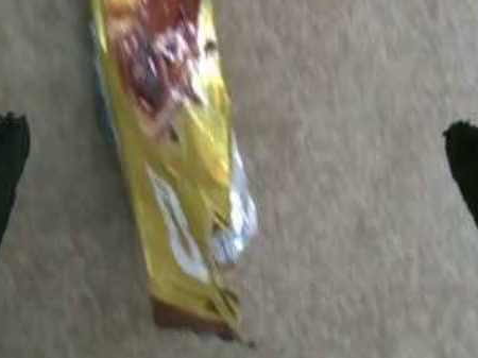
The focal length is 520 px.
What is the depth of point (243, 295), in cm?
23.5
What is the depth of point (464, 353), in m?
0.323
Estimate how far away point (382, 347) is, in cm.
28.3
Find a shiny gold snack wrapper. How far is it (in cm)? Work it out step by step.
Pixel: (160, 40)
Opposite edges: (96, 51), (217, 35)
Size in the image = sqrt((217 - 96)^2 + (51 - 35)^2) = 122 px
True size: about 5.0 cm
Distance = focal length * true size / size in the image = 520 * 5.0 / 122 = 21.3 cm
